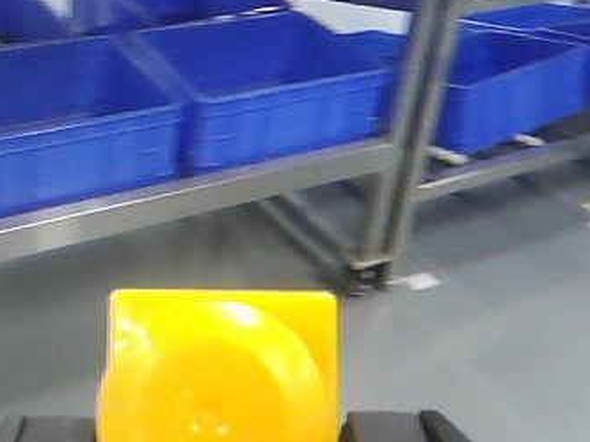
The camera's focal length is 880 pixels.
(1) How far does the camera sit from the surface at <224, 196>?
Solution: About 5 ft.
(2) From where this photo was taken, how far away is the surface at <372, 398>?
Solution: About 6 ft.
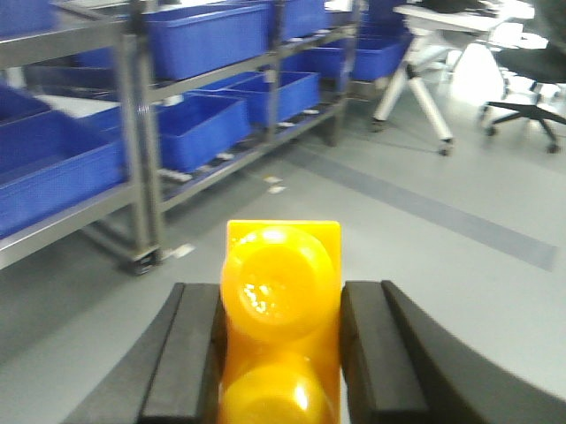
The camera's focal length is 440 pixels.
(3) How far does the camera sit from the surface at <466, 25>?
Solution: About 7 ft.
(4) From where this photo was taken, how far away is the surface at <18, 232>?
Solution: About 4 ft.
